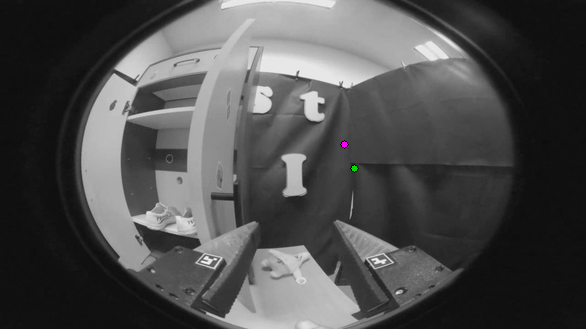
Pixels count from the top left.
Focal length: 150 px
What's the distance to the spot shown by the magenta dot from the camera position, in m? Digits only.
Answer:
1.049
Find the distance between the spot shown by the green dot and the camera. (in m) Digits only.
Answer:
1.052
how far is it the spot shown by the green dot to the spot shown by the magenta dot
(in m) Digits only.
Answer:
0.220
